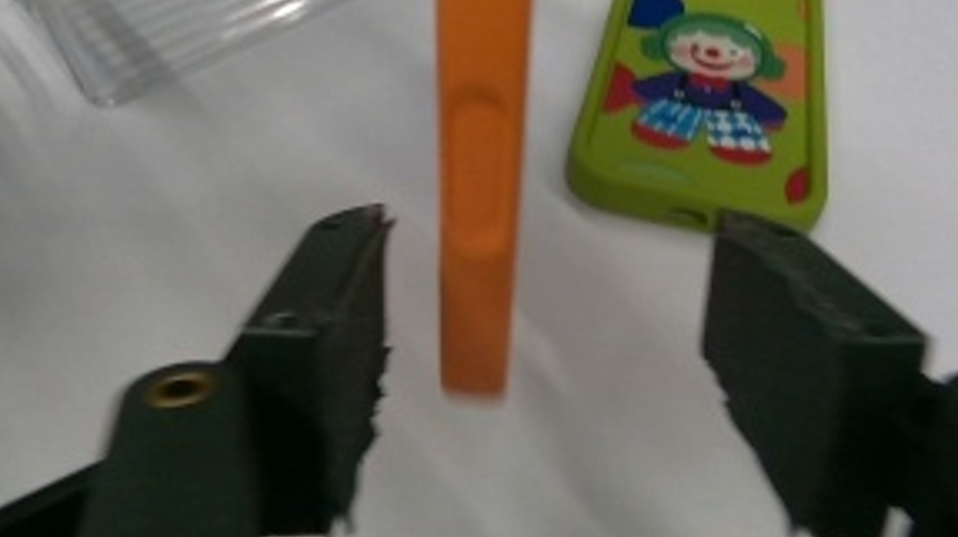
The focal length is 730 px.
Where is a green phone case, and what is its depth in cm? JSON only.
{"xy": [699, 128], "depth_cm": 22.8}
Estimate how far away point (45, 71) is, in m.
0.270
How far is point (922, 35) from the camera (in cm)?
27.6
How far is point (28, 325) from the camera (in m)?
0.200
